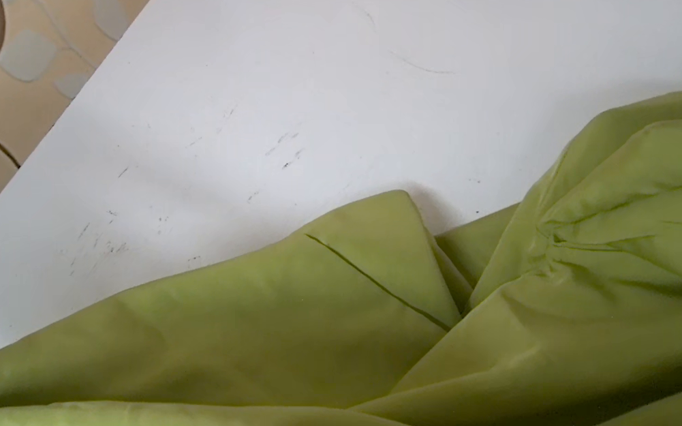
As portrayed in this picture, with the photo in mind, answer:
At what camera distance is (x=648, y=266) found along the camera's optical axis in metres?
0.210

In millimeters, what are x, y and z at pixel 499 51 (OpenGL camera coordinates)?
(134, 126, -410)

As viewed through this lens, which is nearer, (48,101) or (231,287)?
(231,287)

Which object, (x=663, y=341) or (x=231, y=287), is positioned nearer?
(x=663, y=341)

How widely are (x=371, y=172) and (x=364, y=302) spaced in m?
0.120

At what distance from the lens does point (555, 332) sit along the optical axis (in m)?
0.209

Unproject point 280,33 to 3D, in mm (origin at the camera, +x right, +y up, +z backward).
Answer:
(-64, 173, -503)

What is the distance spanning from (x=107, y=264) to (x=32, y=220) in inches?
5.11

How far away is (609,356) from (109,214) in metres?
0.425

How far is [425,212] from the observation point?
1.154ft

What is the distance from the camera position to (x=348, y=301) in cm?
30.4

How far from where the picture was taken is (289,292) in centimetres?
31.4

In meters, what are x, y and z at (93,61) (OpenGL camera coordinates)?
(-0.335, 0.188, -0.634)

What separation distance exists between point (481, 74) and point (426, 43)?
64 millimetres

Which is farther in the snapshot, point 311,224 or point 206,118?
point 206,118

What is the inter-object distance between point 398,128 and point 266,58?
0.175 m

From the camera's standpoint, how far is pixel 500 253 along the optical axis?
0.902 ft

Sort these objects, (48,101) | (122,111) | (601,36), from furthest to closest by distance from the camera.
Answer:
(48,101) > (122,111) > (601,36)

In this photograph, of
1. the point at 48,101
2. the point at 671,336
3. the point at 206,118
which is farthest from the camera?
the point at 48,101

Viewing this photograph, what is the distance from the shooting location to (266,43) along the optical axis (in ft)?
1.644

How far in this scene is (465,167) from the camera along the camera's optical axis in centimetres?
36.2

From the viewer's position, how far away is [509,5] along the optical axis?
0.433 metres

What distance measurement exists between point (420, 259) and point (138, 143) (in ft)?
1.095
